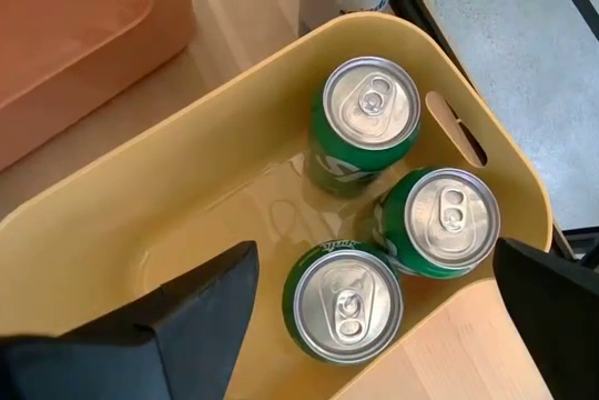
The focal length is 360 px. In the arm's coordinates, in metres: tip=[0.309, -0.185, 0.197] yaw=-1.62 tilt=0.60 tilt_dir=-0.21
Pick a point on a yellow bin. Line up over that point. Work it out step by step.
Yellow bin: at (91, 239)
Going straight down, the gripper lands at: (350, 270)
Error right in the picture ≈ -0.156 m
Error up in the picture ≈ 0.019 m
Picture right, in the arm's axes = (cos(yaw), sin(yaw)) = (cos(-1.62), sin(-1.62)) = (-0.049, -0.999)
Picture up, in the arm's axes = (-sin(yaw), cos(yaw)) = (0.999, -0.049)
Move = error right × picture right + error up × picture up = -0.156 × (-0.049, -0.999) + 0.019 × (0.999, -0.049) = (0.027, 0.155) m
Goal = tip + move = (0.309, -0.185) + (0.027, 0.155) = (0.336, -0.030) m
Distance to move = √(0.027² + 0.155²) = 0.157 m
Already lined up (within 0.02 m)? 0.157 ≥ 0.02, so no
